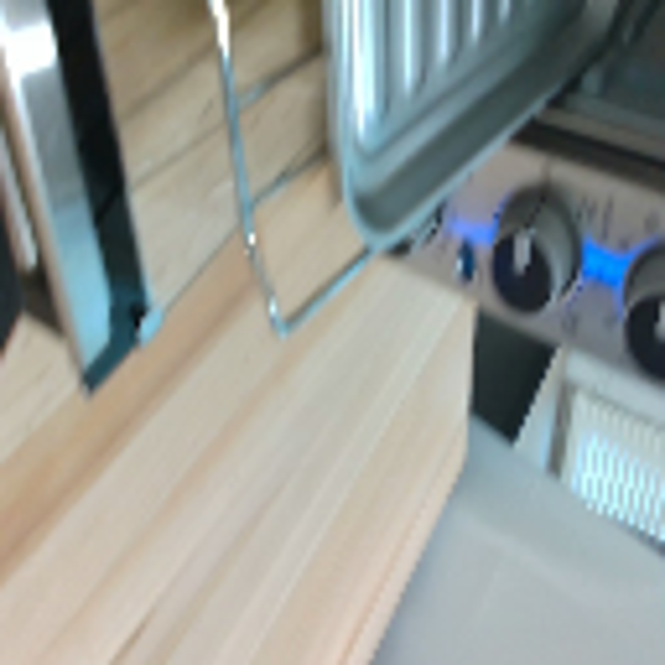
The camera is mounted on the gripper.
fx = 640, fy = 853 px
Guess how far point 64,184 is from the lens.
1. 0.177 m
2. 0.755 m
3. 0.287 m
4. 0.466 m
1
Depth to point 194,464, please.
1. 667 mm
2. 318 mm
2
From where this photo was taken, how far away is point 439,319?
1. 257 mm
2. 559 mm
2
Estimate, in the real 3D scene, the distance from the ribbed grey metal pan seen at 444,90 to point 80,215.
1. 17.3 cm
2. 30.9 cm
1
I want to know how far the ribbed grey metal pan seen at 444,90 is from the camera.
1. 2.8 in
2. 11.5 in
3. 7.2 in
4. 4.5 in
2
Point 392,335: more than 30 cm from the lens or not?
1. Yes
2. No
1
